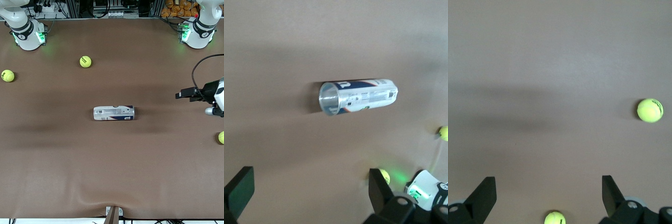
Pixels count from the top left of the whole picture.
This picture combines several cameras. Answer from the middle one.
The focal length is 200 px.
| breadth of the can @ [357, 96] | 71 millimetres |
